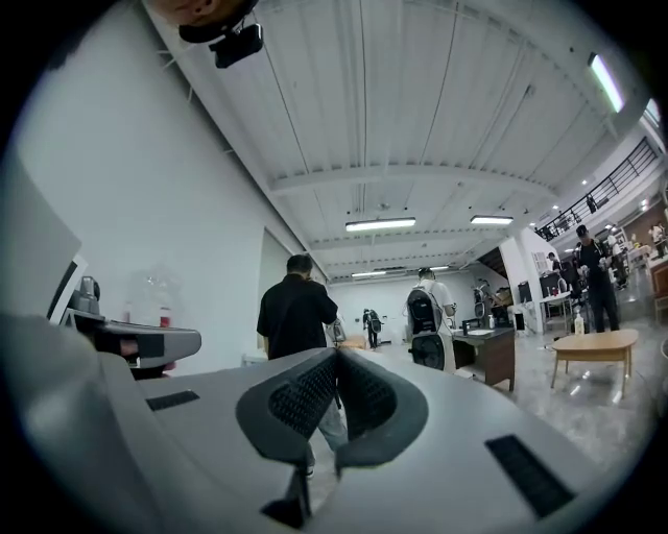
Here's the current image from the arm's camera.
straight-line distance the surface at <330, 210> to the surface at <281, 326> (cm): 242.2
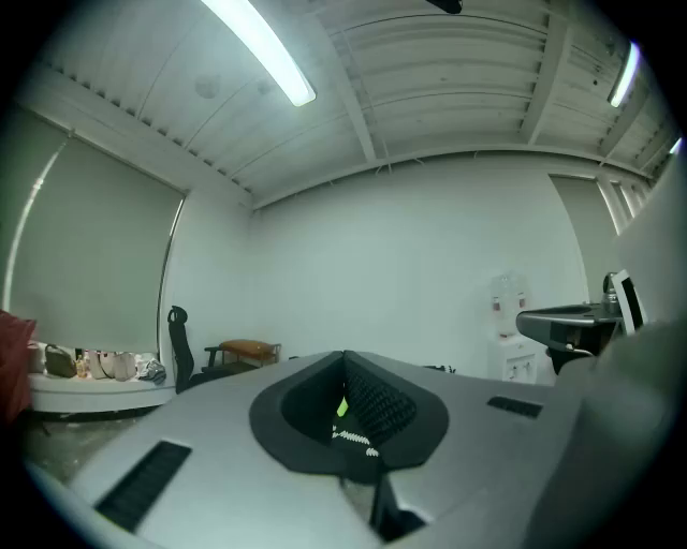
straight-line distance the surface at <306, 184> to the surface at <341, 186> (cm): 45.5
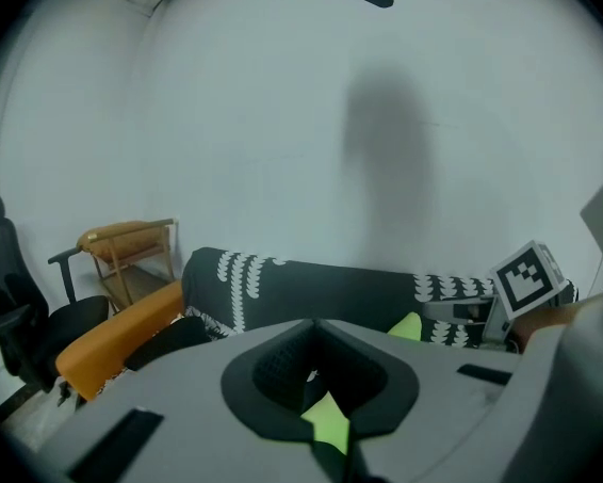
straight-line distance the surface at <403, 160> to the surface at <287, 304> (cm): 47.0
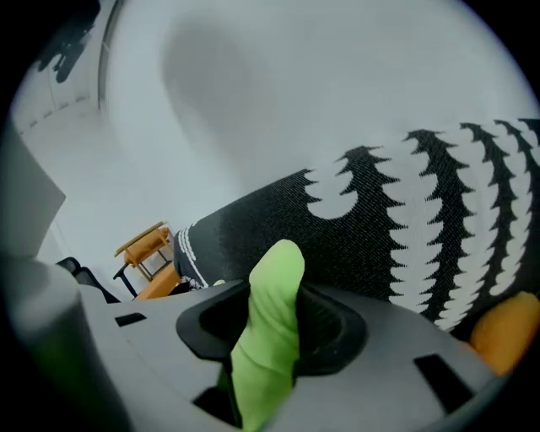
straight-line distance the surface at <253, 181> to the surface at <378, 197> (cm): 18.0
